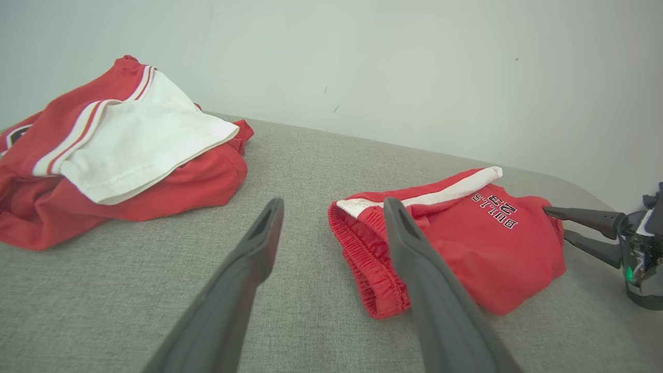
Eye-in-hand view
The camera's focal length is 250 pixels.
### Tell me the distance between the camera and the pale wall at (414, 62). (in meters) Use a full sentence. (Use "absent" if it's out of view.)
The range from the camera to the pale wall at (414, 62) is 0.519 m.

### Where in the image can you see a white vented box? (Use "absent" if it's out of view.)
absent

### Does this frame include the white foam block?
no

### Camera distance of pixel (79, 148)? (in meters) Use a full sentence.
The camera sees pixel (79, 148) at a depth of 0.184 m.

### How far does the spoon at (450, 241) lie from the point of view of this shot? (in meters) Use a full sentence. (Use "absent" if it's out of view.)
absent

